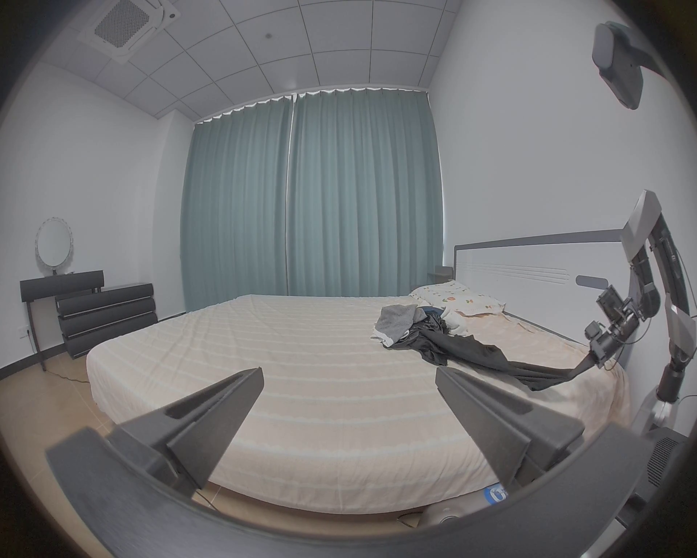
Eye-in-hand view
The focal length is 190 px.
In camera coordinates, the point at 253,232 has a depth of 2.01 m.
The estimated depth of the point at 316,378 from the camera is 0.50 m.
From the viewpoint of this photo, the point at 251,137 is 1.86 m away.
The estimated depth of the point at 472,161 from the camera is 1.17 m.
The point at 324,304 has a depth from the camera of 1.39 m.
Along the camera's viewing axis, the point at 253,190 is 1.95 m out.
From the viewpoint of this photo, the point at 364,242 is 1.95 m away.
